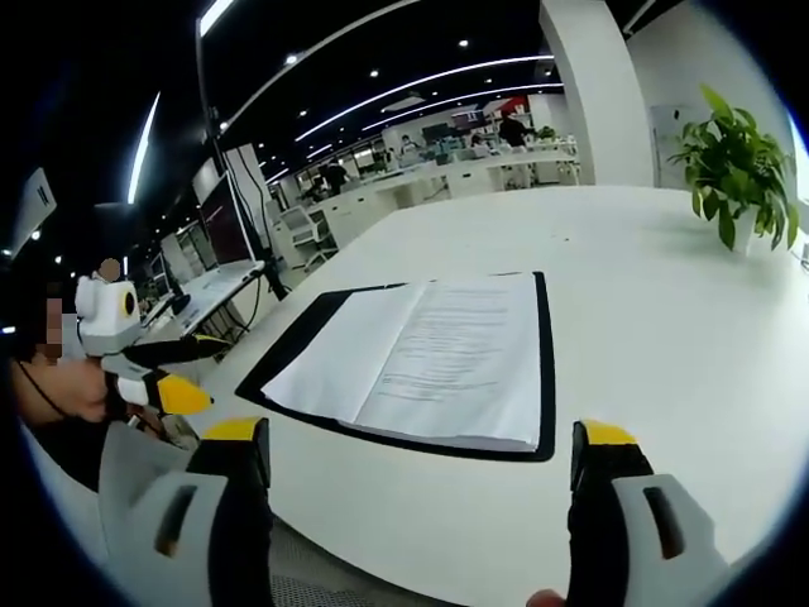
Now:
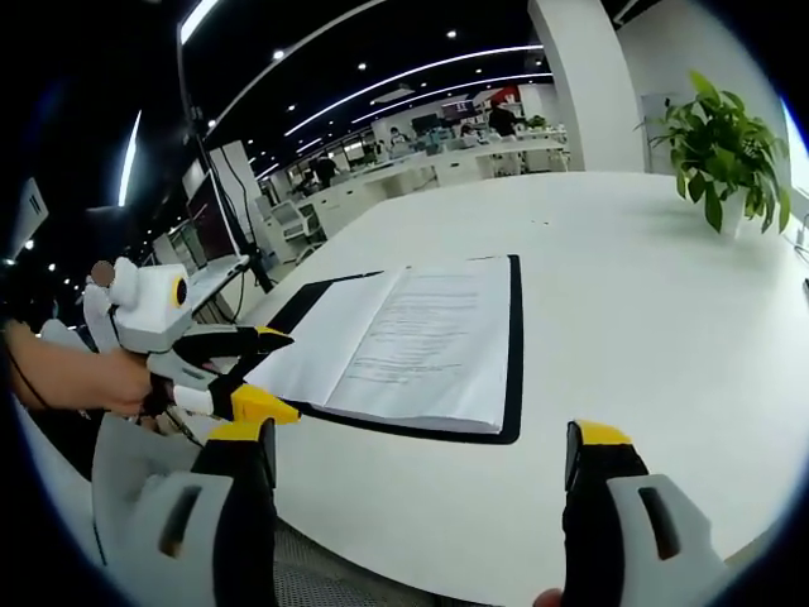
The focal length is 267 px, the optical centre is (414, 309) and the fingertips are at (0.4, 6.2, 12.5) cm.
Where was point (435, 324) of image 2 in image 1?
[466, 341]
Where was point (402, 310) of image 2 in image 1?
[431, 326]
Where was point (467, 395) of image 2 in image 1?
[505, 415]
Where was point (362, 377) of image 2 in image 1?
[392, 394]
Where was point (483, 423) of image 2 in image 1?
[522, 442]
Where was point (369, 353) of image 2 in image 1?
[398, 369]
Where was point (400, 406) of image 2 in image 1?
[435, 425]
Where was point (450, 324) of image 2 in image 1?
[481, 341]
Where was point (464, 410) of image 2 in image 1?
[504, 429]
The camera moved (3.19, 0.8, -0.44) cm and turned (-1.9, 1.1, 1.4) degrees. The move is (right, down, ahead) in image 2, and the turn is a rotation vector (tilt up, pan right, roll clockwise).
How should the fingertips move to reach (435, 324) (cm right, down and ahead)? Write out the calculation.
In image 1: (466, 341)
Lens distortion: small
With the camera's turn undone = (466, 341) rotated by (1.9, -1.1, -1.4) degrees = (461, 331)
Parallax in x = 461 - 435 = 26 px
Pixels from centre = 461 - 414 = 47 px
Depth = (focal length × move right - pixels from centre × move ahead) / parallax = (267 × 3.19 - 47 × (-0.44)) / 26 = (851.73 - (-20.68)) / 26 = 872.41 / 26 = 33.6 cm
Right of the camera = (x - centre x) × depth / focal length = (435 - 414) × 33.6 / 267 = 2.6 cm
Down from the camera = (y - centre y) × depth / focal length = (324 - 309) × 33.6 / 267 = 1.9 cm
Offset = (right, down, depth) - fingertips = (2.6, 1.9, 33.6) - (0.4, 6.2, 12.5) = (2.2, -4.3, 21.1) cm
If I closed now, would that point be between the fingertips? no
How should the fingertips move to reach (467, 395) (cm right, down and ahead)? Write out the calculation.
In image 1: (505, 415)
Lens distortion: too large to triangulate
Depth by eye ≈ 22.5 cm
Right of the camera ≈ 4.7 cm
Down from the camera ≈ 7.7 cm
Offset = (right, down, depth) - fingertips = (4.7, 7.7, 22.5) - (0.4, 6.2, 12.5) = (4.3, 1.5, 10.0) cm
If I closed now, would that point be between the fingertips? no
